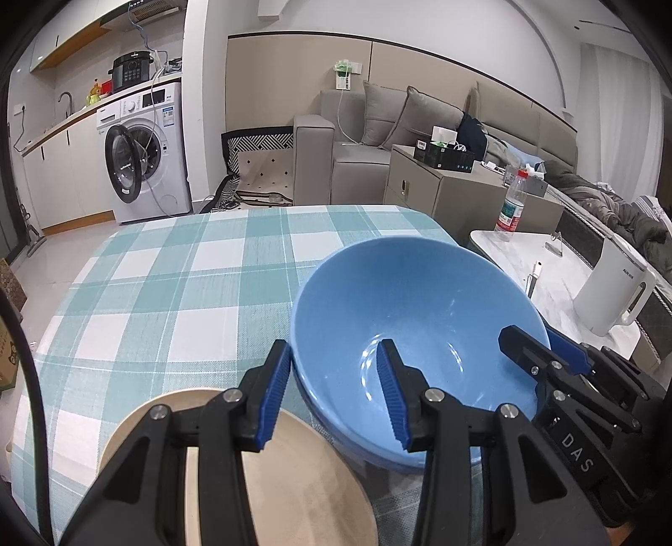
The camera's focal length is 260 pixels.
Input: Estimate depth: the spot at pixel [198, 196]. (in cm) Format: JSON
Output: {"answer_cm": 137.0}
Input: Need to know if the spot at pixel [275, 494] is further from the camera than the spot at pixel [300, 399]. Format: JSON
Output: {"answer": false}
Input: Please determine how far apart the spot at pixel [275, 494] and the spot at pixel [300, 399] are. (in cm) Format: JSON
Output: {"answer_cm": 8.9}
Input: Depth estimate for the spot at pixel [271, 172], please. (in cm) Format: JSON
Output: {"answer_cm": 183.9}
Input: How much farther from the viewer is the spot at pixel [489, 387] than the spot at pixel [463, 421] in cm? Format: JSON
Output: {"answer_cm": 8.8}
